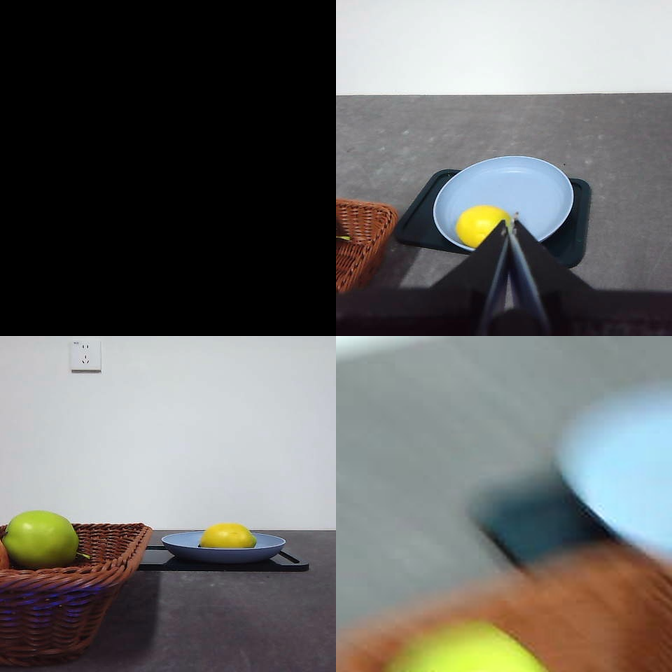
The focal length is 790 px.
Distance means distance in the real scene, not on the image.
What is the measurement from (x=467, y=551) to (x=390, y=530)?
6.0cm

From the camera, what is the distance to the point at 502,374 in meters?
0.76

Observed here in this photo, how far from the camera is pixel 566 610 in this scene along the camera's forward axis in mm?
404

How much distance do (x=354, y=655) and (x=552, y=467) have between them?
0.30m

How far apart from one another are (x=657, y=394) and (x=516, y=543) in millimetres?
255

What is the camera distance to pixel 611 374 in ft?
2.47

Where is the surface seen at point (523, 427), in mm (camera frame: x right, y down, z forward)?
(16, -64, 677)

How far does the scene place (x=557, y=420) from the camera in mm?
687

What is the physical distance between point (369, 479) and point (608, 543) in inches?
7.66

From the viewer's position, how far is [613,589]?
41.2 centimetres

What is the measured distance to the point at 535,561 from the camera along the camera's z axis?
0.52m

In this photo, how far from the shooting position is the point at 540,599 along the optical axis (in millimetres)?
396

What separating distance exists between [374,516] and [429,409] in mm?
168

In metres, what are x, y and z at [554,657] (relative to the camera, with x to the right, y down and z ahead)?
(0.026, 0.079, 0.408)

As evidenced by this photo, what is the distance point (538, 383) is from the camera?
29.28 inches

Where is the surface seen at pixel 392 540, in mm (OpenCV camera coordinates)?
(-77, 25, 544)

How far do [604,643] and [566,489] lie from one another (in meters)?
0.19

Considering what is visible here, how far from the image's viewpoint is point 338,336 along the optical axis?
803mm
